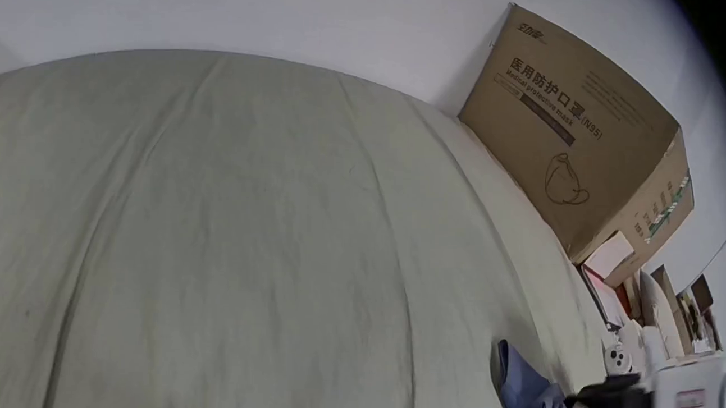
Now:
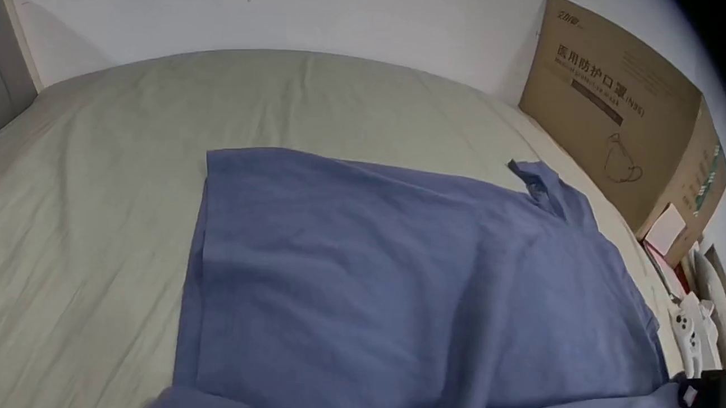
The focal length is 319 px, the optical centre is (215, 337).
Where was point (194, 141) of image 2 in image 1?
[40, 183]
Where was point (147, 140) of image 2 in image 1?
[0, 180]
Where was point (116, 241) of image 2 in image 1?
out of view
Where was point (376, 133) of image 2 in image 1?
[248, 160]
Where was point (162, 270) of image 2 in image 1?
out of view
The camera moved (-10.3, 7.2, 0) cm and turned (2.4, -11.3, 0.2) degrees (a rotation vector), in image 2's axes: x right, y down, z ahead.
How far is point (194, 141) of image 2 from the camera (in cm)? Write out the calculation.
Same point in image 1: (40, 183)
Lens distortion: too large to triangulate
Estimated depth ≈ 31.8 cm
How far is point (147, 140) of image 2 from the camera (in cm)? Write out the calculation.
Same point in image 1: (0, 180)
Lens distortion: too large to triangulate
Estimated depth ≈ 33.2 cm
